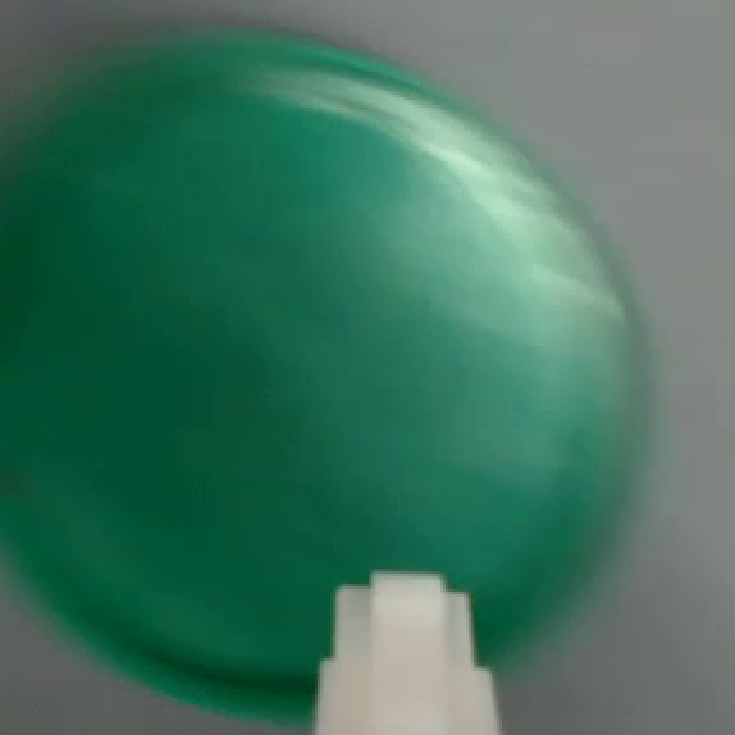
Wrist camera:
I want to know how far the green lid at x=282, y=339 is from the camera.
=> 0.195 meters
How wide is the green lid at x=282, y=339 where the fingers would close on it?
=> 0.092 meters
